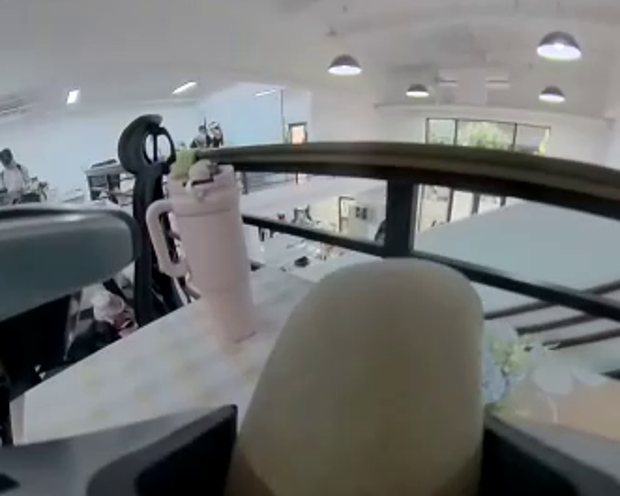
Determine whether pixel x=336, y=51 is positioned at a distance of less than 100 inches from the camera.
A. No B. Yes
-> A. No
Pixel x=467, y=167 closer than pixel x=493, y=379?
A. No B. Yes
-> A. No
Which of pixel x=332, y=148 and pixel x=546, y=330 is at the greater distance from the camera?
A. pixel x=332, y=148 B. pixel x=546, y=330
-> B. pixel x=546, y=330
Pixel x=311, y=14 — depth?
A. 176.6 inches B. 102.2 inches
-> A. 176.6 inches
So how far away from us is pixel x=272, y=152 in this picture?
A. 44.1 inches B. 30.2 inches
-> B. 30.2 inches
